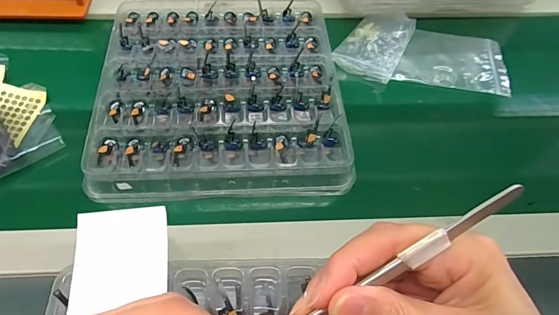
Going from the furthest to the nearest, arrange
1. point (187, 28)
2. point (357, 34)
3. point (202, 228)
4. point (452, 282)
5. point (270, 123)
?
point (357, 34), point (187, 28), point (270, 123), point (202, 228), point (452, 282)

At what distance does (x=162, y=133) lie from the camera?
38.4cm

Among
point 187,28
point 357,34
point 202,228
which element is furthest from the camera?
point 357,34

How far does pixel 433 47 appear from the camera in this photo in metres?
0.546

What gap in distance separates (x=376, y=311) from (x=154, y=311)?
9.9cm

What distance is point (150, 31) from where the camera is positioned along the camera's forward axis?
0.453 m

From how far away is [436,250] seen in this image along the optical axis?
169mm

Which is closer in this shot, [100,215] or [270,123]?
[100,215]

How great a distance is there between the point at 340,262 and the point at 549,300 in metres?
0.309

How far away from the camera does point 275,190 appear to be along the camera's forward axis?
37.9 cm

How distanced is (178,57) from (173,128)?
0.321ft

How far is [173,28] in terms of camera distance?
462 mm

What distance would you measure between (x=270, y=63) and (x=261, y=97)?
0.180ft

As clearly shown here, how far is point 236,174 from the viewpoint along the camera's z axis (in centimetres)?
35.9

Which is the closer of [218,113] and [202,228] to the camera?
[202,228]

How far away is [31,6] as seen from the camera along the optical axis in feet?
1.553

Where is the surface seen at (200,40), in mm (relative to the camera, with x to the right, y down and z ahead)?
(-95, -139, 455)

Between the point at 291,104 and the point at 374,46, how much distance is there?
0.498 ft

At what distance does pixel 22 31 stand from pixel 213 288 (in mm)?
503

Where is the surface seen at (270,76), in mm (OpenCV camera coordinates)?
(-12, -91, 433)

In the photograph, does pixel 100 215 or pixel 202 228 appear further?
pixel 202 228

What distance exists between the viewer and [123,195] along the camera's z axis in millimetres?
354

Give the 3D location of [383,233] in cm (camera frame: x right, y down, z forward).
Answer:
(4.4, 3.3, 17.0)
